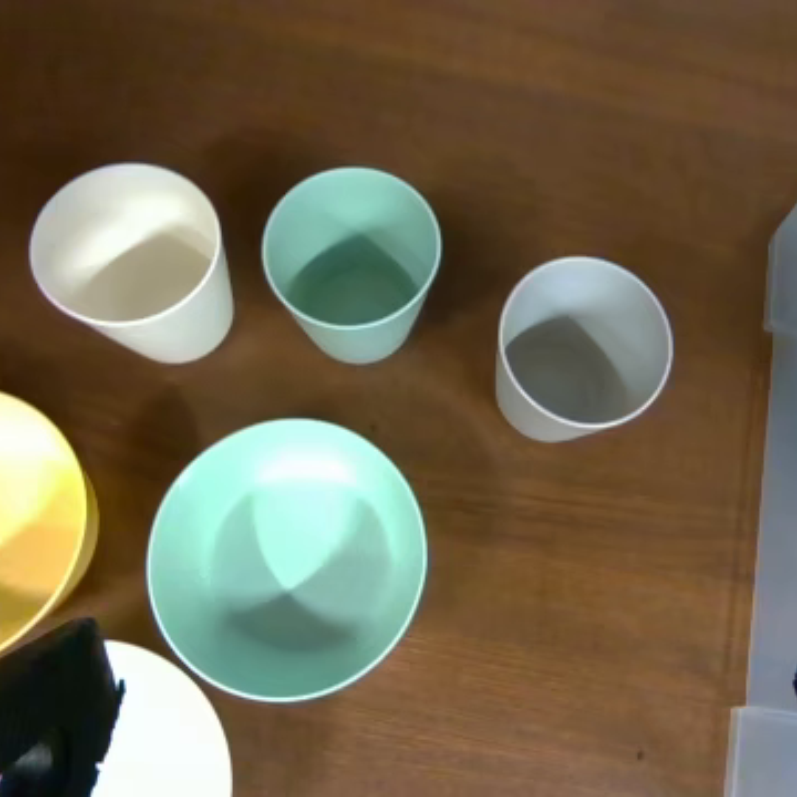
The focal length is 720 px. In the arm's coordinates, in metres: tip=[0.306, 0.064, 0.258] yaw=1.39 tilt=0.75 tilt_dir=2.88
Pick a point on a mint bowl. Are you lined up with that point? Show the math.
Mint bowl: at (286, 552)
Going straight down, the gripper lands at: (416, 625)
Offset right in the picture ≈ -0.065 m
Offset up in the picture ≈ 0.034 m
Picture right, in the arm's axes = (cos(yaw), sin(yaw)) = (cos(1.39), sin(1.39)) = (0.180, 0.984)
Picture up, in the arm's axes = (-sin(yaw), cos(yaw)) = (-0.984, 0.180)
Move = offset right × picture right + offset up × picture up = -0.065 × (0.180, 0.984) + 0.034 × (-0.984, 0.180) = (-0.045, -0.058) m
New position = tip + move = (0.306, 0.064) + (-0.045, -0.058) = (0.261, 0.006) m
Distance to move = √((-0.045)² + (-0.058)²) = 0.073 m
Lined up (within 0.02 m)? 0.073 ≥ 0.02, so no
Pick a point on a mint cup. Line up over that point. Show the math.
Mint cup: at (350, 264)
Going straight down, the gripper lands at: (416, 625)
Offset right in the picture ≈ -0.041 m
Offset up in the picture ≈ 0.186 m
Picture right, in the arm's axes = (cos(yaw), sin(yaw)) = (cos(1.39), sin(1.39)) = (0.180, 0.984)
Picture up, in the arm's axes = (-sin(yaw), cos(yaw)) = (-0.984, 0.180)
Move = offset right × picture right + offset up × picture up = -0.041 × (0.180, 0.984) + 0.186 × (-0.984, 0.180) = (-0.190, -0.007) m
New position = tip + move = (0.306, 0.064) + (-0.190, -0.007) = (0.116, 0.057) m
Distance to move = √((-0.190)² + (-0.007)²) = 0.190 m
Lined up to begin with (within 0.02 m)? 0.190 ≥ 0.02, so no
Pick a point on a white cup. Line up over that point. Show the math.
White cup: at (133, 262)
Going straight down, the gripper lands at: (416, 625)
Offset right in the picture ≈ -0.148 m
Offset up in the picture ≈ 0.173 m
Picture right, in the arm's axes = (cos(yaw), sin(yaw)) = (cos(1.39), sin(1.39)) = (0.180, 0.984)
Picture up, in the arm's axes = (-sin(yaw), cos(yaw)) = (-0.984, 0.180)
Move = offset right × picture right + offset up × picture up = -0.148 × (0.180, 0.984) + 0.173 × (-0.984, 0.180) = (-0.197, -0.114) m
New position = tip + move = (0.306, 0.064) + (-0.197, -0.114) = (0.109, -0.050) m
Distance to move = √((-0.197)² + (-0.114)²) = 0.228 m
Lined up to begin with (within 0.02 m)? 0.228 ≥ 0.02, so no
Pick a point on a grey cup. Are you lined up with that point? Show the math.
Grey cup: at (581, 350)
Going straight down, the gripper lands at: (416, 625)
Offset right in the picture ≈ 0.083 m
Offset up in the picture ≈ 0.141 m
Picture right, in the arm's axes = (cos(yaw), sin(yaw)) = (cos(1.39), sin(1.39)) = (0.180, 0.984)
Picture up, in the arm's axes = (-sin(yaw), cos(yaw)) = (-0.984, 0.180)
Move = offset right × picture right + offset up × picture up = 0.083 × (0.180, 0.984) + 0.141 × (-0.984, 0.180) = (-0.124, 0.107) m
New position = tip + move = (0.306, 0.064) + (-0.124, 0.107) = (0.182, 0.171) m
Distance to move = √((-0.124)² + 0.107²) = 0.164 m
Lined up (within 0.02 m)? 0.164 ≥ 0.02, so no
